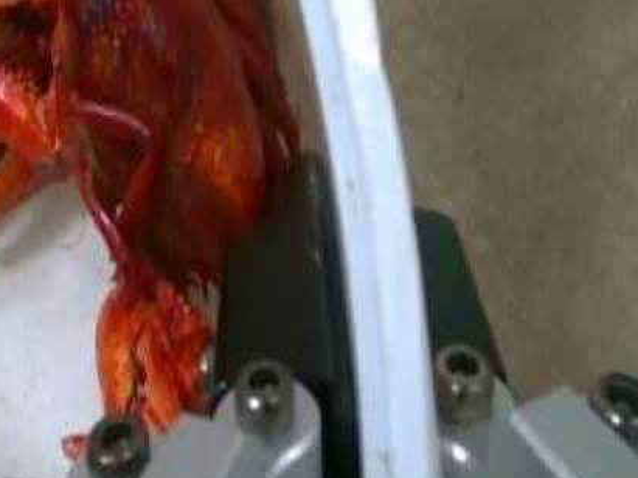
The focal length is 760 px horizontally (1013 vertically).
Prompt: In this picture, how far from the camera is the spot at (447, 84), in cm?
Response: About 73.8 centimetres.

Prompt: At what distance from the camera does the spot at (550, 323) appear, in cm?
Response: It's about 72.5 centimetres away.

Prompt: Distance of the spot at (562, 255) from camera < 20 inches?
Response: No.

